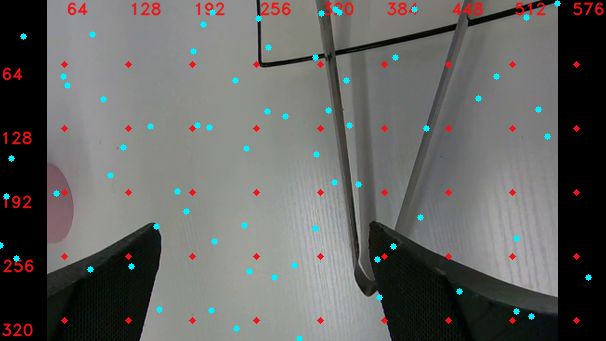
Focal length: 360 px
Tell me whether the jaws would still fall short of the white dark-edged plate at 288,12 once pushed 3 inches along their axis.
yes
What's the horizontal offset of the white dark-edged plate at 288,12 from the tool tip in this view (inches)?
right: 0.8 inches
